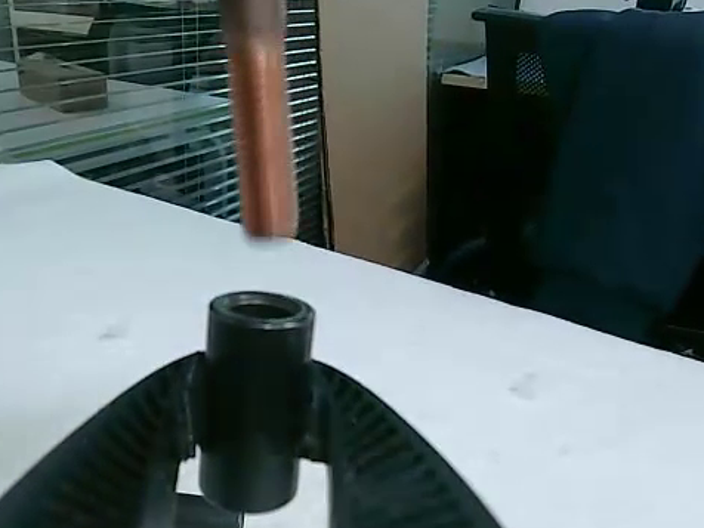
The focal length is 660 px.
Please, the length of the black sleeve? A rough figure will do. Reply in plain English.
0.04 meters, roughly.
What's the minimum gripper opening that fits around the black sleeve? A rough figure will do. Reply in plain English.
That'd be about 0.02 meters.
